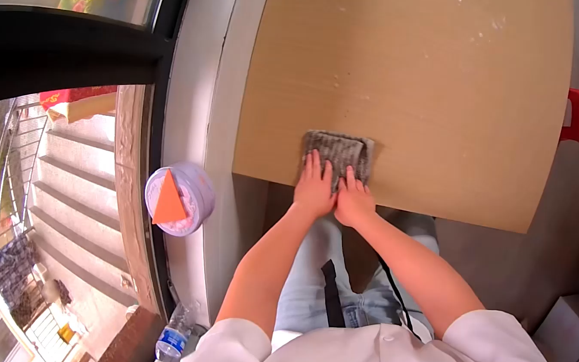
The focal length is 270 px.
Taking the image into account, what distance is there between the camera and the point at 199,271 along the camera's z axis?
582 millimetres

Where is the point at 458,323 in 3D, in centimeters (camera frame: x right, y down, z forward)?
(18.3, 16.3, 22.0)

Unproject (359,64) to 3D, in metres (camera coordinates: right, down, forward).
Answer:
(0.149, -0.261, 0.535)

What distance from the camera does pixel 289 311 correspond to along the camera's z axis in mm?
470

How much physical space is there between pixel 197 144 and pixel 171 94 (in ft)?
0.385

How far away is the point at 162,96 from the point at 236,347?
1.499ft

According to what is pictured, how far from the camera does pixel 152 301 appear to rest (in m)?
0.674

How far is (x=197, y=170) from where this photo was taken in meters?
0.480

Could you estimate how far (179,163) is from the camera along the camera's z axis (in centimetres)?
49.7

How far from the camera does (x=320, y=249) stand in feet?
1.963

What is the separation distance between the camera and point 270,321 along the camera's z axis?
29.7 centimetres

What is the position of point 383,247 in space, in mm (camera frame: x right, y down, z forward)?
(147, 106, 391)

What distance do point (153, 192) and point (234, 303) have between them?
0.288 meters

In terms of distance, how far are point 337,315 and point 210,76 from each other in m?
0.469

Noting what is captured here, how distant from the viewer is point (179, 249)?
1.906 ft

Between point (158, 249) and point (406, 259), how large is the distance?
0.532m

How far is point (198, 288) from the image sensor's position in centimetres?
59.7
